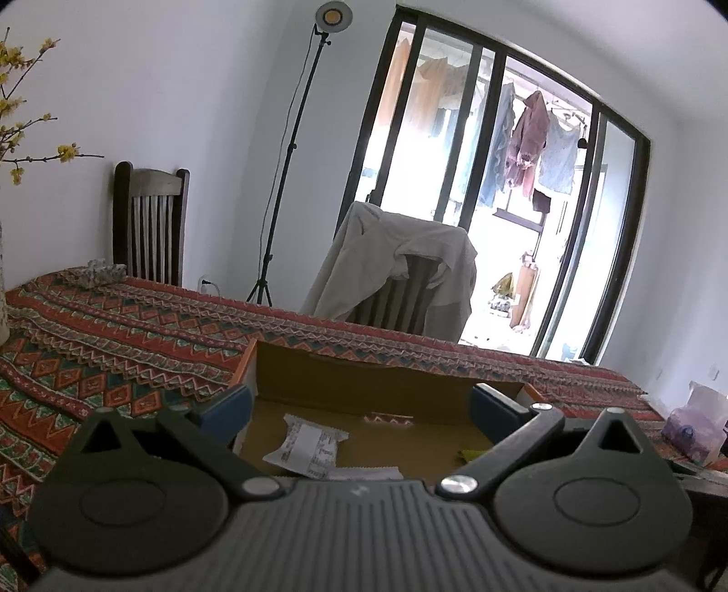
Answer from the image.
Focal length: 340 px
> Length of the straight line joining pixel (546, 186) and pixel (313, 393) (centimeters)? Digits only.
319.2
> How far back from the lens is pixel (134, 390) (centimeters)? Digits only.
28.8
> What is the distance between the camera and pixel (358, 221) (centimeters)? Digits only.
114.5
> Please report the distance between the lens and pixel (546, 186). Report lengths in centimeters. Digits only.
271.5
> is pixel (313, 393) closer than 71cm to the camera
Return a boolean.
true
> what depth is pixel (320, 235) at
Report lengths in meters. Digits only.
1.877
